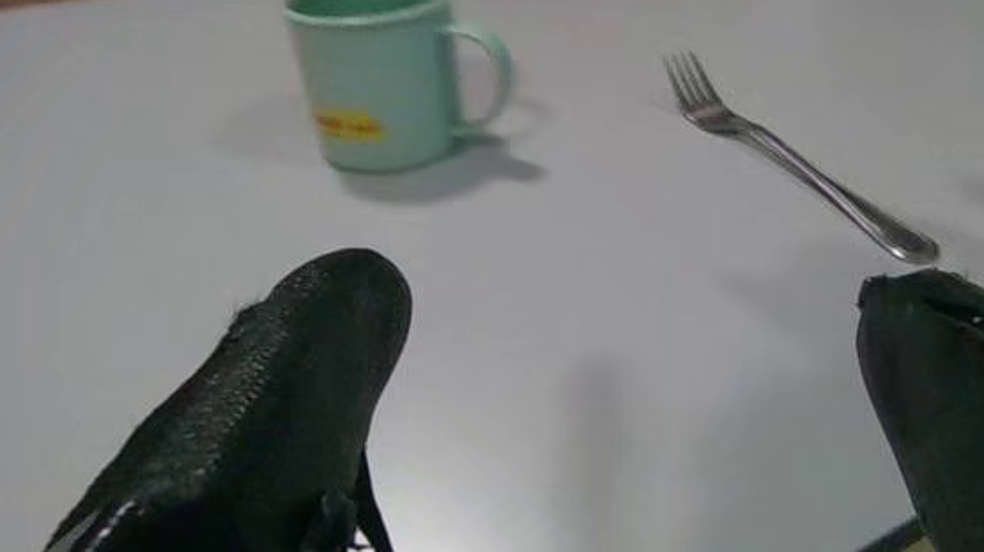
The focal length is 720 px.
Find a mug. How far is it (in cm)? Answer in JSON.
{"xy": [372, 36], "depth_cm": 30.9}
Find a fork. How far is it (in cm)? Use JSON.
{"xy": [698, 98], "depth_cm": 40.5}
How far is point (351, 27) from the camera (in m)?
0.30
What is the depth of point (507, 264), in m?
0.29
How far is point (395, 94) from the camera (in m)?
0.33
